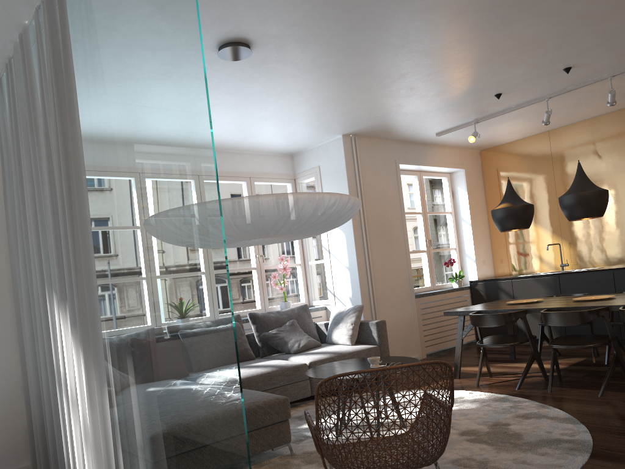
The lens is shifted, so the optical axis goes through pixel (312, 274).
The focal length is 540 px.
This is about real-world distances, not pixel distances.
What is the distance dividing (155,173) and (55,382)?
1693 mm

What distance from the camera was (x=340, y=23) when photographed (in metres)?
3.53

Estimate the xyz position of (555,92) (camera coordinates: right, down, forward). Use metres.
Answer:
(2.51, -1.89, 5.58)

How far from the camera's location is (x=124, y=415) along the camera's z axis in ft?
8.78

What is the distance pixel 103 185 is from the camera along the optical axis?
264 cm

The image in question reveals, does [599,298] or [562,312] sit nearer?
[562,312]

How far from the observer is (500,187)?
7893mm

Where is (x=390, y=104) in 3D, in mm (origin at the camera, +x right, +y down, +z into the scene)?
(779, -1692, 5362)

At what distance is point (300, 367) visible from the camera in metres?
4.87

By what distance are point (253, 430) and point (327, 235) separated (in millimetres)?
3573

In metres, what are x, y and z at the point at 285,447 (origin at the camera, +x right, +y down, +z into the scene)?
(-0.19, 1.20, 3.74)

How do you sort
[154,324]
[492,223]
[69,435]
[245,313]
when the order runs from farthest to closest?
1. [492,223]
2. [245,313]
3. [69,435]
4. [154,324]

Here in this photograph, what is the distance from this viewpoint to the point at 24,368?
12.4 feet

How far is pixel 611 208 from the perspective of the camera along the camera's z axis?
6.76 m

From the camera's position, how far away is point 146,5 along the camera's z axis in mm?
2123

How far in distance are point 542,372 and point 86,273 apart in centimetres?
395

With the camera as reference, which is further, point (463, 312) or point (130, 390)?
point (463, 312)

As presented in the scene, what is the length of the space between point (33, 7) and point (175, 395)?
228 centimetres

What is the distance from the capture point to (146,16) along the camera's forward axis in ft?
6.98

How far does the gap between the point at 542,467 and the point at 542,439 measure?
1.52 ft

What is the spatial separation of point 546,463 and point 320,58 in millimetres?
3117

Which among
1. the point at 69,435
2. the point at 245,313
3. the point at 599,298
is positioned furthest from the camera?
the point at 245,313
